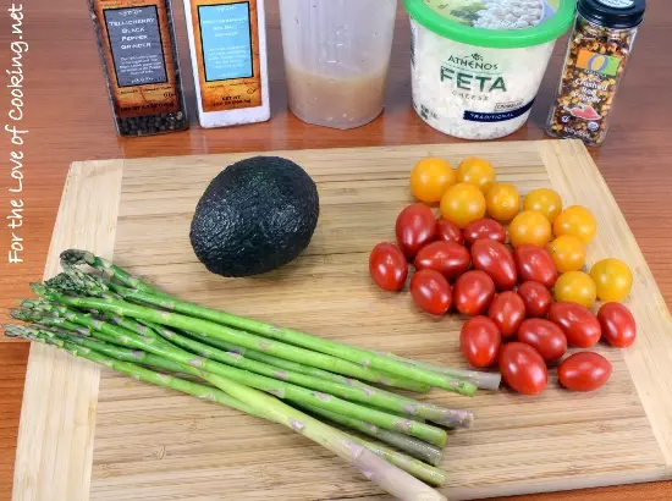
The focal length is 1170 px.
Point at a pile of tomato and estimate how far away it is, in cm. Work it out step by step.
Position in the image: (508, 275)
Opposite edges: (411, 187), (611, 368)
Size in the image = √((611 − 411)² + (368 − 187)²) = 270 px
Actual size ≈ 17.4 cm
Distance = focal length × actual size ÷ size in the image = 1170 × 17.4 ÷ 270 = 75.4 cm
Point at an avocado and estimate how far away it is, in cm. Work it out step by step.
Position in the image: (254, 216)
Opposite edges: (198, 258), (309, 176)
Size in the image = √((309 − 198)² + (258 − 176)²) = 138 px
Actual size ≈ 8.7 cm
Distance = focal length × actual size ÷ size in the image = 1170 × 8.7 ÷ 138 = 73.8 cm
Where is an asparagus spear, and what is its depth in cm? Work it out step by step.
Position in the image: (280, 417)
Opposite edges: (12, 325), (441, 483)
Size in the image = √((441 − 12)² + (483 − 325)²) = 457 px
Actual size ≈ 26.0 cm
Distance = focal length × actual size ÷ size in the image = 1170 × 26.0 ÷ 457 = 66.6 cm
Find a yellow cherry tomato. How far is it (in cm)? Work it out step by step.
Position in the image: (431, 180)
Opposite edges: (417, 198), (446, 161)
Size in the image = √((446 − 417)² + (198 − 161)²) = 47 px
Actual size ≈ 3.3 cm
Distance = focal length × actual size ÷ size in the image = 1170 × 3.3 ÷ 47 = 82.1 cm
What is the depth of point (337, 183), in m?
0.840
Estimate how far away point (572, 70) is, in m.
0.855
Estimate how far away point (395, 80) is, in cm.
97.9
